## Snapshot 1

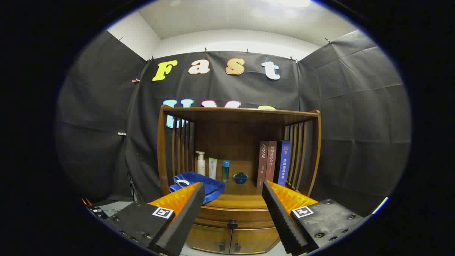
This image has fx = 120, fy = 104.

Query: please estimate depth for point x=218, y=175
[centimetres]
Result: roughly 67.6 centimeters
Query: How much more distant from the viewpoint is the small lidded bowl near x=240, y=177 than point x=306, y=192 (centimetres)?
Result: roughly 25.1 centimeters
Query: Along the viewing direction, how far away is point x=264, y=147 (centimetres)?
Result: roughly 52.1 centimeters
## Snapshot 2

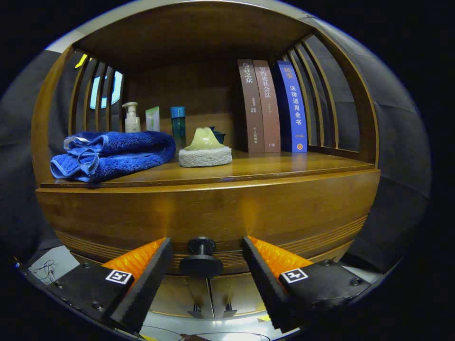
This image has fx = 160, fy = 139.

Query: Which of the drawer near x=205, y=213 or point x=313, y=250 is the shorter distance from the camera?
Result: the drawer near x=205, y=213
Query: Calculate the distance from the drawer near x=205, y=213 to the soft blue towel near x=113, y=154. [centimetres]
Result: roughly 14.3 centimeters
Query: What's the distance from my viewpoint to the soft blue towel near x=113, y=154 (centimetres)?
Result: roughly 15.4 centimeters
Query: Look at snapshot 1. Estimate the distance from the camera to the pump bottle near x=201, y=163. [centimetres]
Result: roughly 61.4 centimeters
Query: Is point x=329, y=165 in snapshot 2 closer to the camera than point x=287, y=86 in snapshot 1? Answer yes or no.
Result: yes
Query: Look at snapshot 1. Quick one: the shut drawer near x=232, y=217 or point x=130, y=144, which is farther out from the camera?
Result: point x=130, y=144
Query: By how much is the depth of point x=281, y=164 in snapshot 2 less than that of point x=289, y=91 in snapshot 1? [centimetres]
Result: 98.0 centimeters
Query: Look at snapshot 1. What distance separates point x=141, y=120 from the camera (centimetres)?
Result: roughly 109.3 centimeters
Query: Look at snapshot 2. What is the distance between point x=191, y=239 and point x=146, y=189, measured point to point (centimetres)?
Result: roughly 6.7 centimeters
